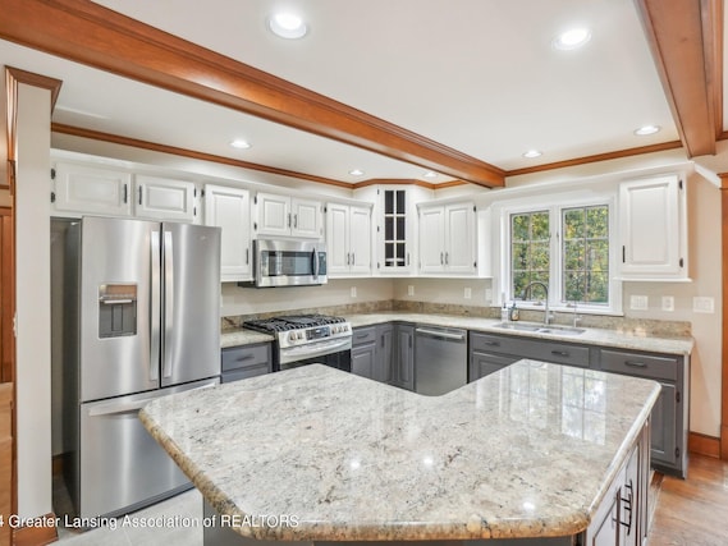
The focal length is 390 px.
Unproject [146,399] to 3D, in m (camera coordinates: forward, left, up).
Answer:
(2.48, 1.34, -0.78)

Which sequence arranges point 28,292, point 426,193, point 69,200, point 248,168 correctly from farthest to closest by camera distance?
point 426,193 → point 248,168 → point 69,200 → point 28,292

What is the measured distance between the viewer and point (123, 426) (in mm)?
2398

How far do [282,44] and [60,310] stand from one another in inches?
87.7

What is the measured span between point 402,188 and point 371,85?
236 centimetres

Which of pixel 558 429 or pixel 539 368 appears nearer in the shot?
pixel 558 429

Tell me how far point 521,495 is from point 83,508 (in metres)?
2.53

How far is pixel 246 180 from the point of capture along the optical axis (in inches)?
141

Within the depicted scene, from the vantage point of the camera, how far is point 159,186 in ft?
9.65

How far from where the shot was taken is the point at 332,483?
0.96 meters

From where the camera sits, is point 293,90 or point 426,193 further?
point 426,193

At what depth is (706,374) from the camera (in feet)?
9.67

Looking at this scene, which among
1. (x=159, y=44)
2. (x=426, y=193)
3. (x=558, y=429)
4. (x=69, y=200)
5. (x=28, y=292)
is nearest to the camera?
(x=558, y=429)

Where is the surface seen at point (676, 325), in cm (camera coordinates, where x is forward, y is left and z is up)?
(307, -252, -42)

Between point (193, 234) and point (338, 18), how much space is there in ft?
5.56

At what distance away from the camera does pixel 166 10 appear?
1.59 m

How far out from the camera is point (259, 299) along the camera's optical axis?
3.97 m

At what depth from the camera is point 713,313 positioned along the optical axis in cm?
292

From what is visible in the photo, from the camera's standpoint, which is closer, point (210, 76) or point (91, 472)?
point (210, 76)

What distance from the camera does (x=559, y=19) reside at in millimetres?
1597

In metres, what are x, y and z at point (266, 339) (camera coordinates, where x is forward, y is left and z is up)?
(3.19, 0.78, -0.54)

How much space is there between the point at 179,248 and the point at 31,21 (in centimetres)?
138

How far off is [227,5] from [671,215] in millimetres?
3185
